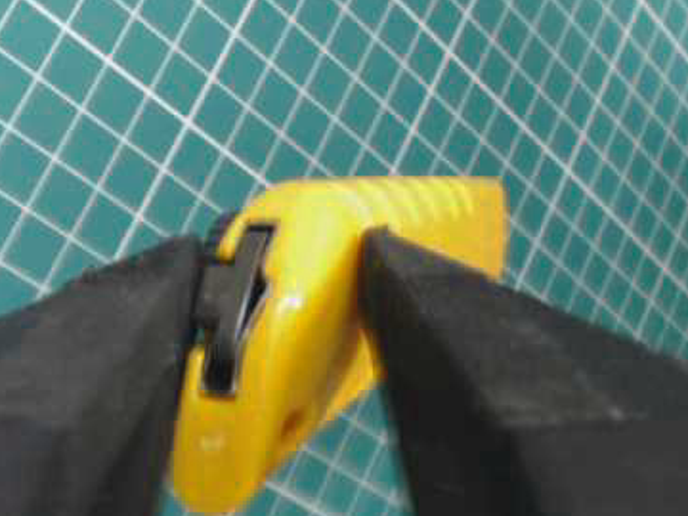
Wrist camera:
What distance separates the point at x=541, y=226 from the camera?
0.289 metres
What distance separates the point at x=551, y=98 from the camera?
0.286 metres
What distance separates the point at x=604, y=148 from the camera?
0.300 metres
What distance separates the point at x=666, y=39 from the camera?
0.312 metres
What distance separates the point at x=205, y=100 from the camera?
0.224 metres
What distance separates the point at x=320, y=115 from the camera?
0.242 metres
